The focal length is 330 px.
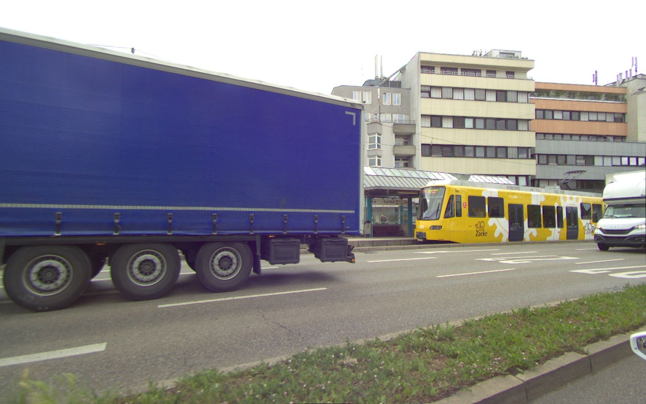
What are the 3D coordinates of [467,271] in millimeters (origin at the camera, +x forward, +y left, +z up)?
(8365, -3584, -1638)

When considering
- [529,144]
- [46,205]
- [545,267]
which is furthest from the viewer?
[529,144]

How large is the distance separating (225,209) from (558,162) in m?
60.9

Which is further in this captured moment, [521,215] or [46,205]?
[521,215]

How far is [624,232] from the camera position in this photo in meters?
14.7

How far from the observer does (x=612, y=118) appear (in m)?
59.4

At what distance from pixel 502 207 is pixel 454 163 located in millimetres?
26264

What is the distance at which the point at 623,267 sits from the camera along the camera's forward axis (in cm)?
917

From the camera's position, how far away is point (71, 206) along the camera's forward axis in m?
5.07

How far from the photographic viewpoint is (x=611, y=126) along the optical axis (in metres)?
57.1

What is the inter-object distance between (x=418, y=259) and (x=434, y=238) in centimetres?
1011

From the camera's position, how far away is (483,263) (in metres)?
9.96

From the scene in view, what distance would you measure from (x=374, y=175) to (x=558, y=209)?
71.0 ft

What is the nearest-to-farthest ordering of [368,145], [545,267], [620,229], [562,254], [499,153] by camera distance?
[368,145], [545,267], [562,254], [620,229], [499,153]

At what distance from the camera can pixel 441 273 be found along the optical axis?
805 centimetres

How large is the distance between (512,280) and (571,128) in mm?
62943

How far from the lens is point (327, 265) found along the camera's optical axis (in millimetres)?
9550

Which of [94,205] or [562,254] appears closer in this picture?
[94,205]

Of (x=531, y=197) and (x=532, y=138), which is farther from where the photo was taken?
(x=532, y=138)

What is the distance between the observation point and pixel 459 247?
1506 centimetres

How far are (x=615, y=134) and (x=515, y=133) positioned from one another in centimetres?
2757

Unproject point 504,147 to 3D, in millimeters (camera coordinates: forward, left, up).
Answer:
(46708, -25270, 7745)

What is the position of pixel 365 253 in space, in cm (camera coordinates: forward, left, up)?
(780, -94, -110)
